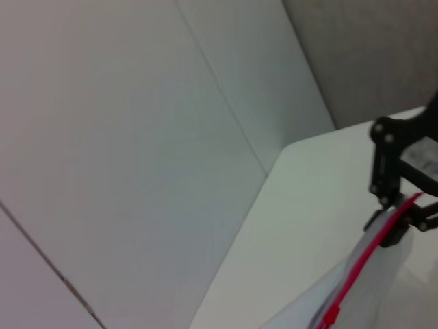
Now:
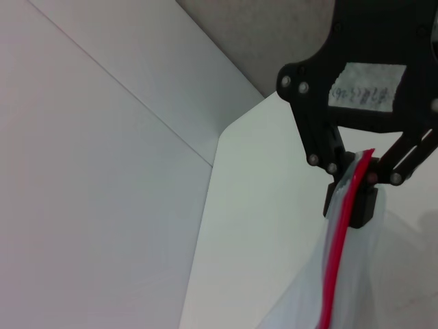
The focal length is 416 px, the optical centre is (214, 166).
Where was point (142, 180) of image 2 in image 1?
[203, 168]
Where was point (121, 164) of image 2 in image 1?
[190, 147]
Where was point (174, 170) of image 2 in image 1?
[233, 167]
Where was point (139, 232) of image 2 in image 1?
[187, 213]
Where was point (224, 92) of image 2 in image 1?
[299, 108]
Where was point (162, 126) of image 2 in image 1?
[235, 123]
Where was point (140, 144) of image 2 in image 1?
[211, 134]
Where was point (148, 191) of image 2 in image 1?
[205, 179]
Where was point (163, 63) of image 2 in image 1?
[254, 65]
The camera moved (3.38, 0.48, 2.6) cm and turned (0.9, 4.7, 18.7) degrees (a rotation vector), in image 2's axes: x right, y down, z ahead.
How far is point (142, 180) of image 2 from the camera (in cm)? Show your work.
Same point in image 1: (203, 168)
Lens distortion: small
With the camera's turn undone = (203, 168) rotated by (-0.9, -4.7, -18.7) degrees = (172, 183)
Disparity in x = 172 - 142 = 30 px
Pixels from centre = 172 - 214 = -42 px
Depth = (focal length * move right - pixels from centre * move ahead) / disparity = (416 * 3.38 - (-42) * 2.6) / 30 = (1406.08 - (-109.2)) / 30 = 1515.28 / 30 = 50.5 cm
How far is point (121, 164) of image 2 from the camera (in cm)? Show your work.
Same point in image 1: (190, 147)
Lens distortion: small
With the camera's turn undone = (190, 147) rotated by (-0.9, -4.7, -18.7) degrees = (152, 168)
Disparity in x = 152 - 121 = 31 px
Pixels from centre = 152 - 214 = -62 px
Depth = (focal length * move right - pixels from centre * move ahead) / disparity = (416 * 3.38 - (-62) * 2.6) / 31 = (1406.08 - (-161.2)) / 31 = 1567.28 / 31 = 50.6 cm
